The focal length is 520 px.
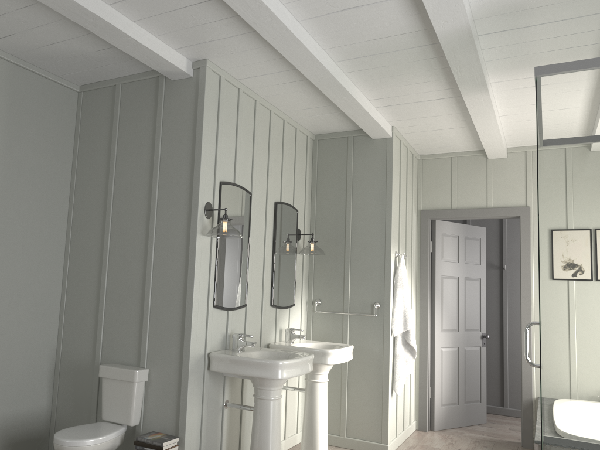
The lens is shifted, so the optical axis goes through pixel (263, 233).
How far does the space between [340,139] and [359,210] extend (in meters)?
0.69

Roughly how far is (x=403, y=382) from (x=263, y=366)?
1.83 m

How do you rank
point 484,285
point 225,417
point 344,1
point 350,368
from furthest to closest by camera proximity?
1. point 484,285
2. point 350,368
3. point 225,417
4. point 344,1

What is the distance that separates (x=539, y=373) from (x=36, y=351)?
13.9ft

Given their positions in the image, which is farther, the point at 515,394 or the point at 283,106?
the point at 515,394

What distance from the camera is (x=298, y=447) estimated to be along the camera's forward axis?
172 inches

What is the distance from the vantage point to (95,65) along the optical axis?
352cm

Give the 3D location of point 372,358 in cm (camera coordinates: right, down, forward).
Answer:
(92, 106, 440)

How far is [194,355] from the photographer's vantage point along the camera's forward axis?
319 centimetres

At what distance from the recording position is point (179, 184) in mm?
3357

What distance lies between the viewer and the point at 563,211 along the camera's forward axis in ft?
7.28

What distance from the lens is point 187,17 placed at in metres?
2.85

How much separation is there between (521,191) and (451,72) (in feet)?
6.79

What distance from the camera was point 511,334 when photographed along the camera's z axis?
5995 millimetres

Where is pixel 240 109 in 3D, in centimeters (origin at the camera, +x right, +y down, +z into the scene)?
(-17, -88, 371)

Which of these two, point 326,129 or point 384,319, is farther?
point 326,129

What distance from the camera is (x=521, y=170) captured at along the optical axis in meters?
4.95

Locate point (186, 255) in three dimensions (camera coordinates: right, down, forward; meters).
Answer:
(-0.49, 0.14, 3.27)

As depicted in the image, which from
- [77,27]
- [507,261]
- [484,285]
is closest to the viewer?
[77,27]

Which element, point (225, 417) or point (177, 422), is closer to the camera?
point (177, 422)

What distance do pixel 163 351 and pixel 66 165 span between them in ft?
5.21

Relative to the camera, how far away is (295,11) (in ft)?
8.97

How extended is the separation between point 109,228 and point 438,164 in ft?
11.2
